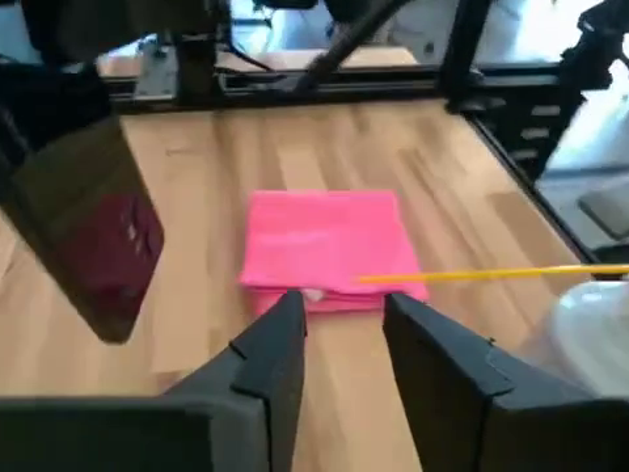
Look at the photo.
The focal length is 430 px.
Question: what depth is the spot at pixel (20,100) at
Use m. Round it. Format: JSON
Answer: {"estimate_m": 0.13}

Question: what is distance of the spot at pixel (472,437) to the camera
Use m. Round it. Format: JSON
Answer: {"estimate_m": 0.06}

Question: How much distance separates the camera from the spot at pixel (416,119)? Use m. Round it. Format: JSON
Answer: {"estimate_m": 0.60}

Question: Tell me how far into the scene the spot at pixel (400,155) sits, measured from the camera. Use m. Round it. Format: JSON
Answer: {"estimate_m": 0.54}

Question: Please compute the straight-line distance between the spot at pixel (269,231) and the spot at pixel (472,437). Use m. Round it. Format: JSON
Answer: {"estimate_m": 0.36}

